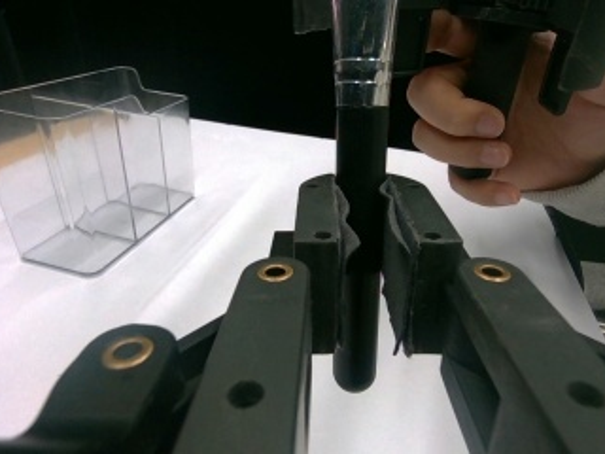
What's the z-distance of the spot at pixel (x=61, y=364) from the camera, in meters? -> approx. 0.211 meters
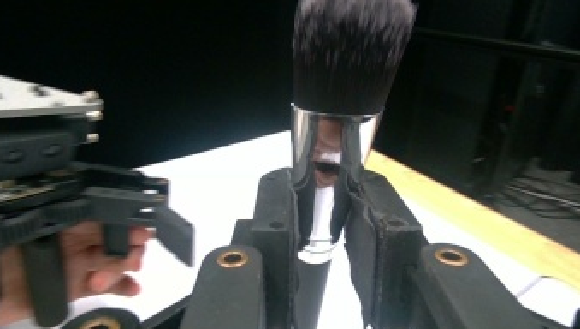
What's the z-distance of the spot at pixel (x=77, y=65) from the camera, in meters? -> approx. 0.871 meters
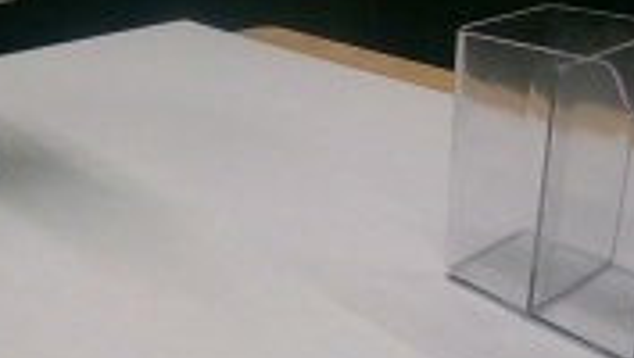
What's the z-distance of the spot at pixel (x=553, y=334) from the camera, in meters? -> approx. 0.285 meters
